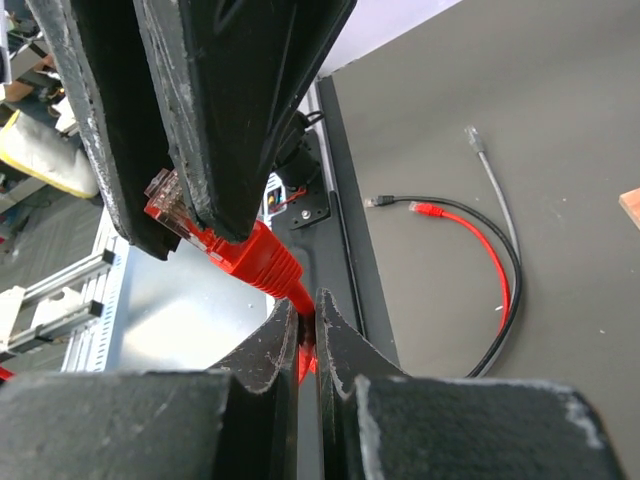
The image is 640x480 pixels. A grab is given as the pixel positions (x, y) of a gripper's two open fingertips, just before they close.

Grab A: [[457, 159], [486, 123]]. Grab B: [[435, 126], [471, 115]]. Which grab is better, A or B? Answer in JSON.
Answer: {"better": "A", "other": "misses"}

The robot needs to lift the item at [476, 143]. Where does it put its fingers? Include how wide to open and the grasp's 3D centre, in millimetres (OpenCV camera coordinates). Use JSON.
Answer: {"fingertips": [[462, 149], [489, 139]], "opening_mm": 35, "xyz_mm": [206, -130, 514]}

